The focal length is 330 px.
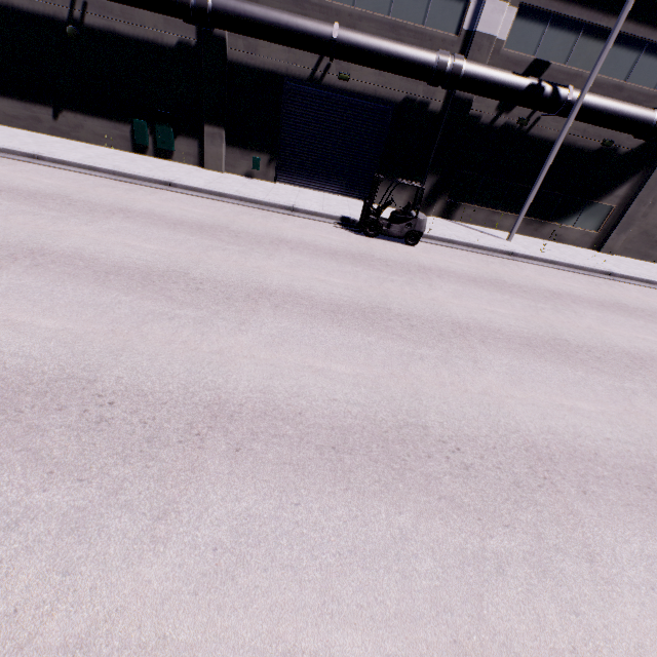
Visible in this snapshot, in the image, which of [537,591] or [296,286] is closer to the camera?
[537,591]

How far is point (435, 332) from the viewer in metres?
7.86

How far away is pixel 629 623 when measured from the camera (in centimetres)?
347

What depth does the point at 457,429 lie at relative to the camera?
533cm

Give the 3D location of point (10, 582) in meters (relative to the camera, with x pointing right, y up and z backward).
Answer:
(-2.71, -2.16, -2.80)

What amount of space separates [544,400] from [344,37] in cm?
1461

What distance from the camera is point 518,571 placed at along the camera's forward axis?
3.69 meters

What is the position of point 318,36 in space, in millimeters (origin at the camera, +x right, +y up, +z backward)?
(-376, 11266, -12672)

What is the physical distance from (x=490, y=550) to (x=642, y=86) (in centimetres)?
2127

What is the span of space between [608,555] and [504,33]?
1841cm

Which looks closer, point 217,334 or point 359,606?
point 359,606

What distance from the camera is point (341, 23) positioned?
44.5ft

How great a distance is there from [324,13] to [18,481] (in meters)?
17.8

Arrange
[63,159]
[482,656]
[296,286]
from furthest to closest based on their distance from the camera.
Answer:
[63,159], [296,286], [482,656]

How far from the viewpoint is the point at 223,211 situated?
12.2 metres

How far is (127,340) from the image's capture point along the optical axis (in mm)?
5535

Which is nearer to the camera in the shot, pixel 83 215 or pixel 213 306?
pixel 213 306

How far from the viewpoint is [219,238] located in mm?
10016

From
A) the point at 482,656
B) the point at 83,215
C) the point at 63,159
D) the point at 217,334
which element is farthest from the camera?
the point at 63,159

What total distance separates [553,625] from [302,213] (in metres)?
13.6

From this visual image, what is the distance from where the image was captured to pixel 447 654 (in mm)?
2973

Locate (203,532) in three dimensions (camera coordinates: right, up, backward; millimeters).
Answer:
(-1290, -2107, -3396)

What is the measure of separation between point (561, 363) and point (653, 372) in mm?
2842
